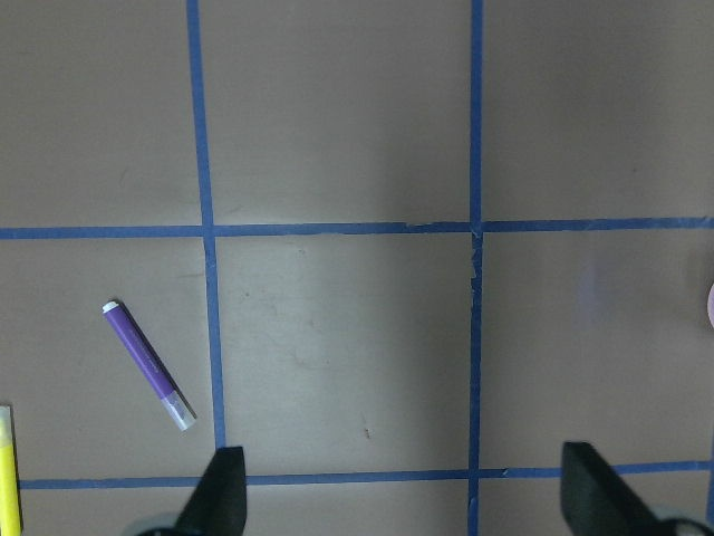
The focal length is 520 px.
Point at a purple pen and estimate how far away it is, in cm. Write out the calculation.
Position in the image: (117, 317)
Opposite edges: (109, 303), (190, 426)
Span in pixels = √((190 - 109)² + (426 - 303)²) = 147 px
Physical span ≈ 13.4 cm
Distance from the camera = focal length · physical span / span in pixels = 520 · 13.4 / 147 = 47.4 cm
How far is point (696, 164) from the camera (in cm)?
46.4
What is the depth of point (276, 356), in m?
0.479
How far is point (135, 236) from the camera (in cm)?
46.0
